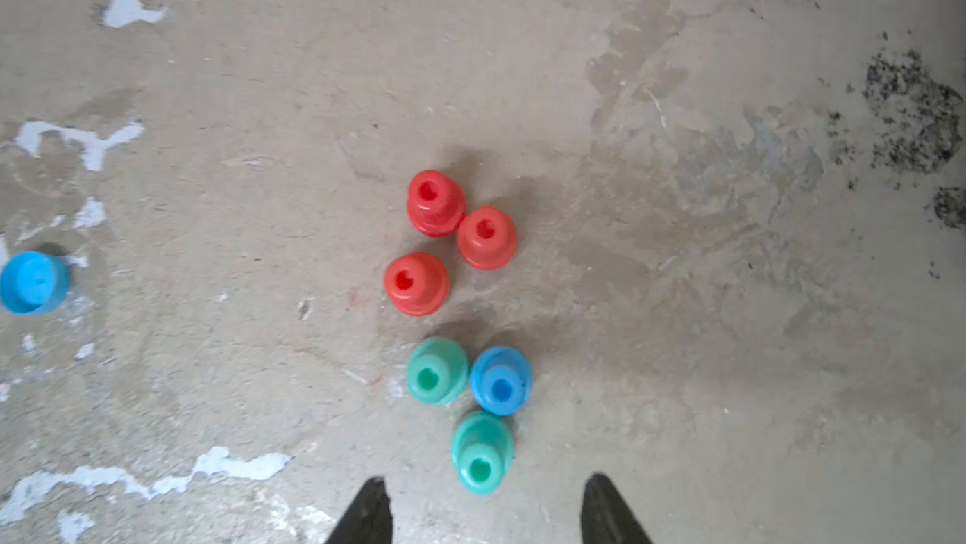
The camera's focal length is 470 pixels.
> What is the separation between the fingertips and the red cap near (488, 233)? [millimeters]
106 mm
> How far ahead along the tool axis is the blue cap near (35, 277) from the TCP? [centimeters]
11.7 cm
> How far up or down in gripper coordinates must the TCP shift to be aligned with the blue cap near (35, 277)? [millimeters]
22 mm down
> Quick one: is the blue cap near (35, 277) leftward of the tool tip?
yes
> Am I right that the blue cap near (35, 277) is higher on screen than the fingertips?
yes
